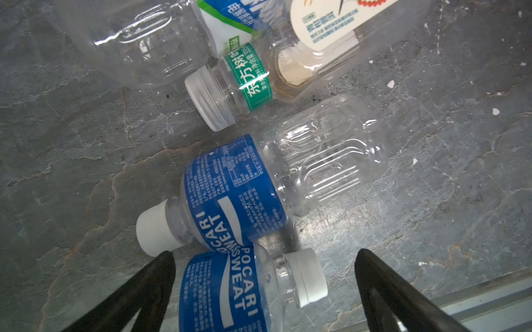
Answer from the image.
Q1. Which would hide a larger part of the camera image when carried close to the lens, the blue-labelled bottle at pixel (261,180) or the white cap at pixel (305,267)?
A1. The blue-labelled bottle.

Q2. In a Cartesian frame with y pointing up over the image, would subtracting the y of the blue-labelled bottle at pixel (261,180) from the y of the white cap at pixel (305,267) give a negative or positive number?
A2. Negative.

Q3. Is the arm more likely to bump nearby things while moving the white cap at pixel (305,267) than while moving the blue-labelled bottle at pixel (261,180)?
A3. No.

